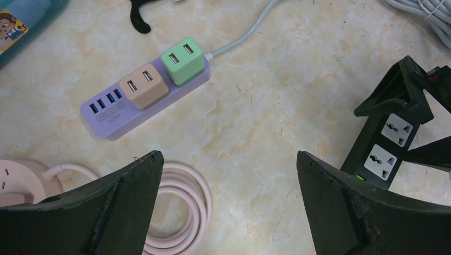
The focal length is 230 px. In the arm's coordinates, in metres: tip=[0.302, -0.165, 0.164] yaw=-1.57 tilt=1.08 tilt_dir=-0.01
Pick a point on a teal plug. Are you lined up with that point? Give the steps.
Teal plug: pixel (182, 58)
Where the gripper would land if lowered vertically: (225, 166)
Gap right in the image ≈ -0.046 m
Gap up in the image ≈ 0.104 m
Image right, in the arm's axes = (cos(yaw), sin(yaw)) = (cos(-1.57), sin(-1.57)) = (0.001, -1.000)
Image up, in the arm's axes = (-sin(yaw), cos(yaw)) = (1.000, 0.001)
Move = gap right · image right + gap up · image up = -0.046 · (0.001, -1.000) + 0.104 · (1.000, 0.001) = (0.104, 0.046) m
New position = tip + move = (0.302, -0.165) + (0.104, 0.046) = (0.406, -0.119) m
Distance to move = √(0.104² + 0.046²) = 0.114 m
Lined up (within 0.02 m)? 0.114 ≥ 0.02, so no
